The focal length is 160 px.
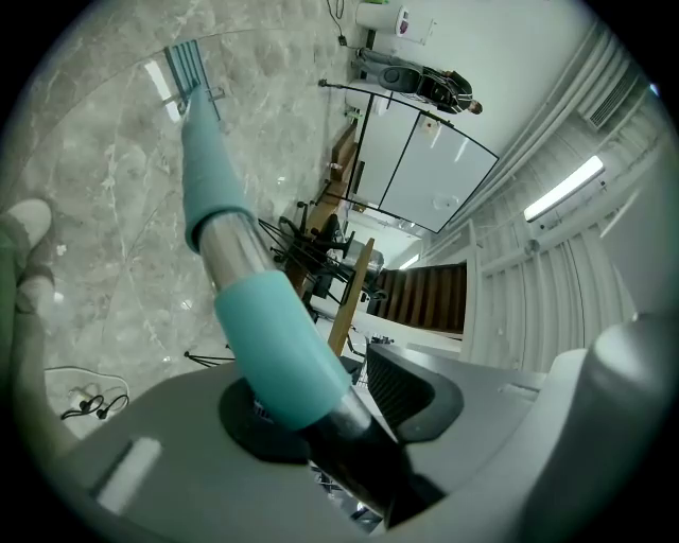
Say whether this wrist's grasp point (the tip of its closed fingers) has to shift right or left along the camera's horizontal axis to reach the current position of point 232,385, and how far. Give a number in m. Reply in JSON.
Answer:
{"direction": "left", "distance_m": 0.048}

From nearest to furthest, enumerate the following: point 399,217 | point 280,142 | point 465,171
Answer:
point 280,142
point 465,171
point 399,217

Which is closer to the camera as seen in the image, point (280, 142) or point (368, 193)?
point (280, 142)

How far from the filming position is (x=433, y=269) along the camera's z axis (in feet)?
9.832

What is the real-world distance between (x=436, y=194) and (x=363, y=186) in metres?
1.873

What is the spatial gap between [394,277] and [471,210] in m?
2.155

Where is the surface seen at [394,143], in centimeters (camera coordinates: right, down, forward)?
(88.8, -205.9, 211.8)

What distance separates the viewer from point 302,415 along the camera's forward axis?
0.051 metres

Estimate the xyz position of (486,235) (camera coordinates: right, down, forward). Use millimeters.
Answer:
(2428, -572, 2063)

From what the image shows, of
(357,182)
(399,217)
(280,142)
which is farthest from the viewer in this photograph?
(357,182)

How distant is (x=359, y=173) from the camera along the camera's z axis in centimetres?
286.3

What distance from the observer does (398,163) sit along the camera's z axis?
1.402m

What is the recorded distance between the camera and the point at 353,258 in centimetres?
299.1

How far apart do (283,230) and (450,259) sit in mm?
3078

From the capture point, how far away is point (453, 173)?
1255 mm

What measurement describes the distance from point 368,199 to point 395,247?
1.671 meters

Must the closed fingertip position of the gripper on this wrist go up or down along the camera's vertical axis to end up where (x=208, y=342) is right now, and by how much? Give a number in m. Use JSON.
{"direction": "down", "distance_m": 0.384}

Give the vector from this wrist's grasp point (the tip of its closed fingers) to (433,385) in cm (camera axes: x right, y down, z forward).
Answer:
(3.0, -0.7, -5.9)

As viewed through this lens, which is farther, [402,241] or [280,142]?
[402,241]

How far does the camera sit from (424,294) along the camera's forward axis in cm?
297.7

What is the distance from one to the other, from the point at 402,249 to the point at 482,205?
2.363 metres

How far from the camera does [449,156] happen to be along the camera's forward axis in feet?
3.749

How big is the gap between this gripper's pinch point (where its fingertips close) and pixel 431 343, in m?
2.796

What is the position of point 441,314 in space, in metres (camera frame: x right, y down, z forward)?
(1.812, 0.778, 2.496)

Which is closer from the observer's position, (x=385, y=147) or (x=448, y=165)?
(x=448, y=165)

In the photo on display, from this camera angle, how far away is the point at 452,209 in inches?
61.87

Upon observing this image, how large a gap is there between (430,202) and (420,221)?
300mm
